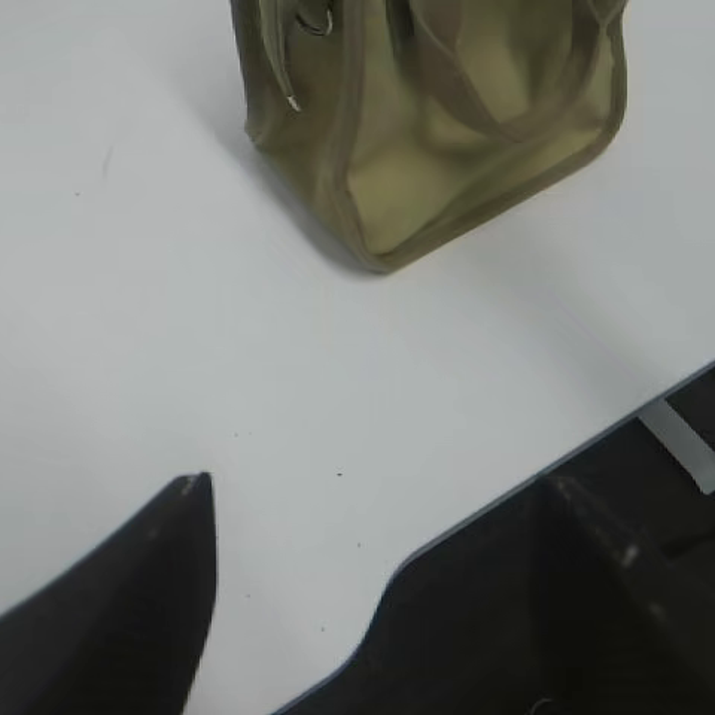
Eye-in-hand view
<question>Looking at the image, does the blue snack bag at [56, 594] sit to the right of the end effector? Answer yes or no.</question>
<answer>I can't tell, because I don't see any blue snack bag.</answer>
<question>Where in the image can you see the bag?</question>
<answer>[477, 134]</answer>
